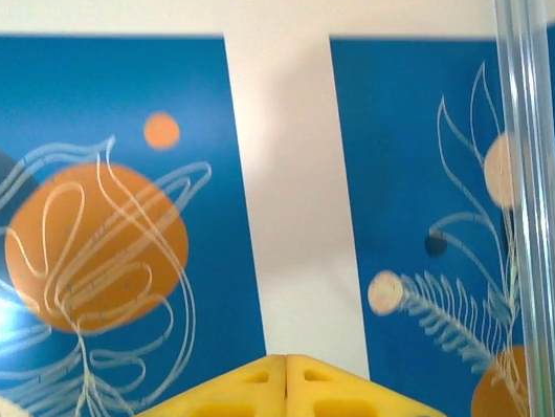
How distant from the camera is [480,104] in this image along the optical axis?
0.550 metres

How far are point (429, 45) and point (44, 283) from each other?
20.24 inches

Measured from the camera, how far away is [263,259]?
17.56 inches

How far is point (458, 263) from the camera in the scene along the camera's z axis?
533 mm

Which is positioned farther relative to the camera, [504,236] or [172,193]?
[504,236]

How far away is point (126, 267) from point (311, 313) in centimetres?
20.6

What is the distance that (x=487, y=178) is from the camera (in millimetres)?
552

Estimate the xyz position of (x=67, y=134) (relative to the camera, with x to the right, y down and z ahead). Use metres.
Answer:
(-0.196, -0.069, 0.387)

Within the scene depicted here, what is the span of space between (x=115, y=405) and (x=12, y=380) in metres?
0.094

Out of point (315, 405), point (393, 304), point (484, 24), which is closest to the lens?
point (315, 405)

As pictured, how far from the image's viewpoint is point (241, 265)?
438 mm

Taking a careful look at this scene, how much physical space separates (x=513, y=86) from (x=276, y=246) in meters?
0.393

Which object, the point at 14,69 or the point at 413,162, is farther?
the point at 413,162

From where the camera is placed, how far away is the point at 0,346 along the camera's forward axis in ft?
1.191

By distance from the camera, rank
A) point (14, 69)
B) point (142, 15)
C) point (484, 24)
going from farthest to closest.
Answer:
point (484, 24) > point (142, 15) > point (14, 69)

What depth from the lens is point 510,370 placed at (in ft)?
1.842

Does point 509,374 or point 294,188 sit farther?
point 509,374

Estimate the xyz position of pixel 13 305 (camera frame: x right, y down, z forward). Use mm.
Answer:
(-239, 88, 367)

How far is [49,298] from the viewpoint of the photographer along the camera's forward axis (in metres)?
0.377

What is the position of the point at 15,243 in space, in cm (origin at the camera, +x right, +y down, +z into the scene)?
(-23.7, 3.2, 36.9)

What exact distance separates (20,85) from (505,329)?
0.643 meters

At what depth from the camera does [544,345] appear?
0.557m

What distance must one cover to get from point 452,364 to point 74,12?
0.588 m
